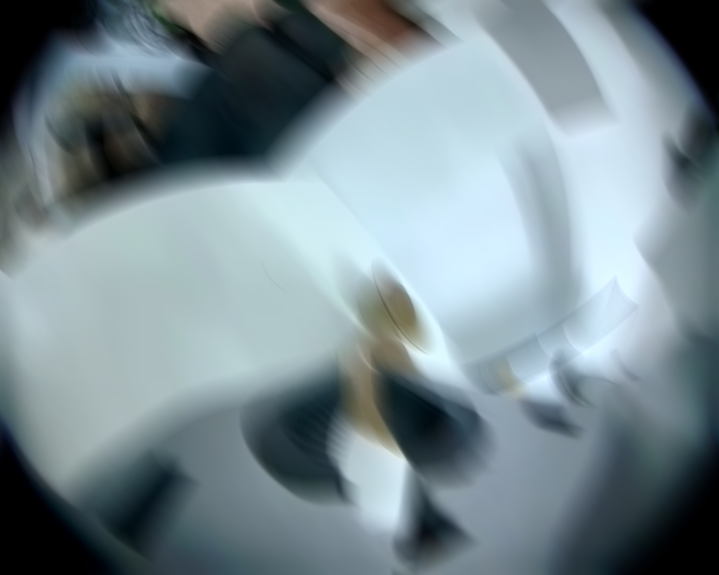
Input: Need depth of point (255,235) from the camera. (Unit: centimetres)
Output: 15.8 cm.
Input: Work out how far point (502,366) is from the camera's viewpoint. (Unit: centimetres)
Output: 103.3 cm.
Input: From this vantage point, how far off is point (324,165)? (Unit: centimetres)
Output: 40.7 cm.
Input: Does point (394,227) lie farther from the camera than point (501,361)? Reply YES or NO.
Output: NO.
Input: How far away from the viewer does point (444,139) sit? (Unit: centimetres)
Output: 33.0 cm.
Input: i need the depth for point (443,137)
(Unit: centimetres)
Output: 32.8 cm.
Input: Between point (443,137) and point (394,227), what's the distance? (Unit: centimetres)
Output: 28.2 cm.
